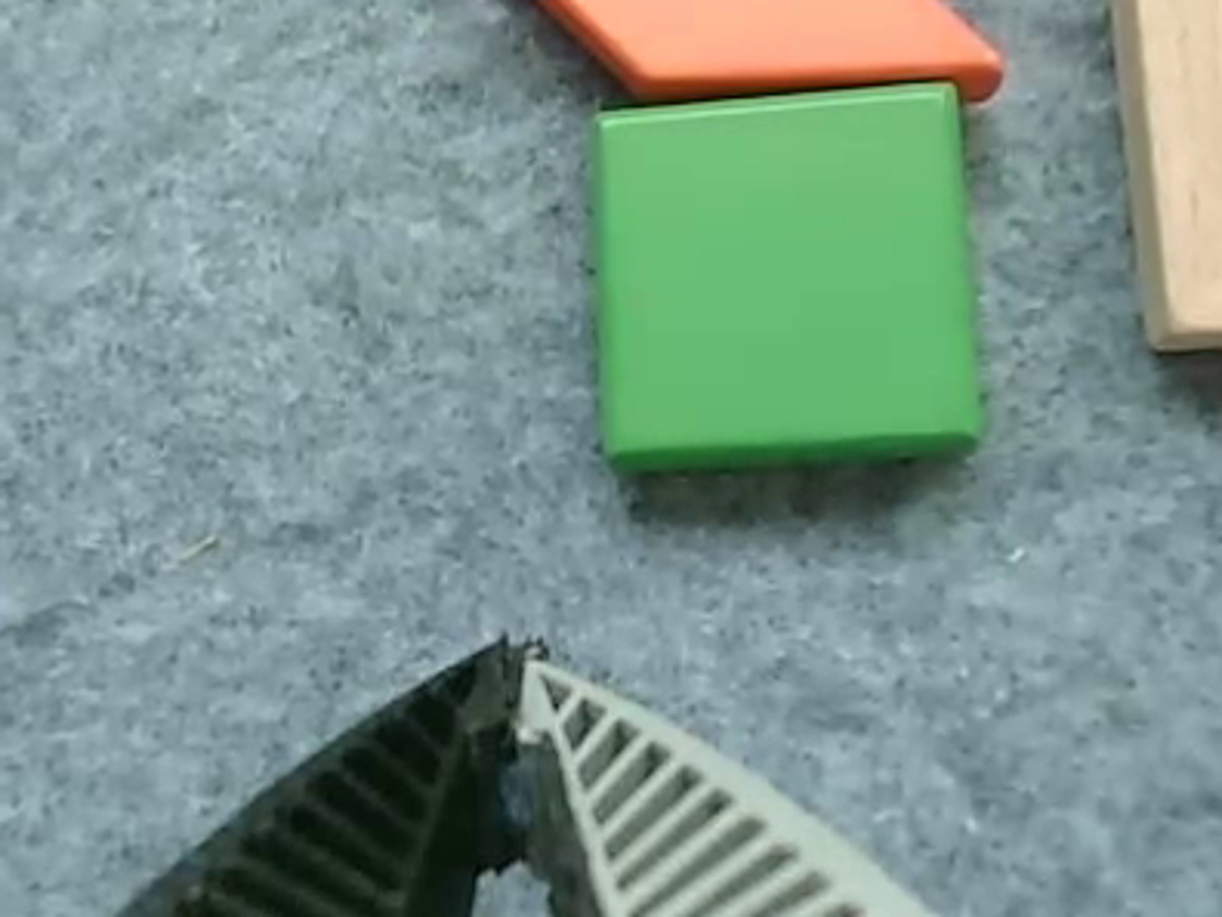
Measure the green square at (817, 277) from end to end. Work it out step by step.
Actual span ≈ 3.4 cm
Edge pixels: (599, 293), (968, 266)
Apparent span = √((968 - 599)² + (293 - 266)²) = 370 px
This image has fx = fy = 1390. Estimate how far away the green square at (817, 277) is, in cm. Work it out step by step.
Depth = focal length × actual span / apparent span = 1390 × 3.4 / 370 = 12.8 cm
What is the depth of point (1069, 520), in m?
0.133
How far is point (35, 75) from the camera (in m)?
0.156
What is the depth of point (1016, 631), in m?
0.132
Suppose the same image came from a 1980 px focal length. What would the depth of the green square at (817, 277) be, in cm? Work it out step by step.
Depth = focal length × actual span / apparent span = 1980 × 3.4 / 370 = 18.2 cm
